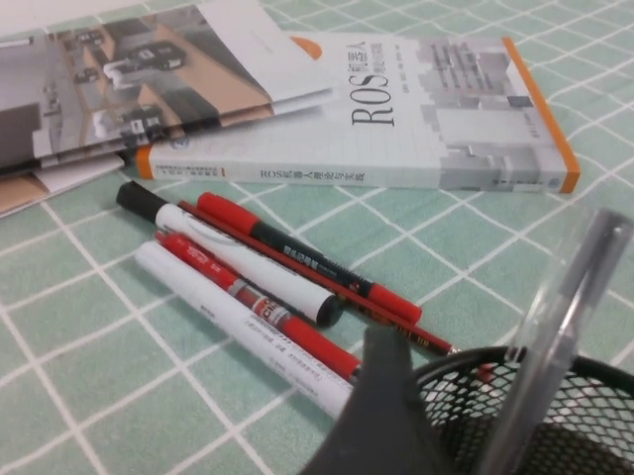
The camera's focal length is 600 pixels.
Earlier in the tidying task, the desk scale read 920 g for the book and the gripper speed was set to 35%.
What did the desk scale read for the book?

920 g

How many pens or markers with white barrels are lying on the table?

Two

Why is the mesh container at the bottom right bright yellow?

The mesh container is actually black, not yellow.

Find the real distance, not the image one, between the pen located at (555, 336) and the spot at pixel (321, 24). (Unit: mm)

469 mm

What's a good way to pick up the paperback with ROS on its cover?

Grip it firmly across the spine and the pages so that the cover doesn't flap open or bend.

Depth to the pen located at (555, 336), please. (Unit: mm)

139 mm

More than 700 mm between the camera and the spot at pixel (391, 314)? Yes or no?

no

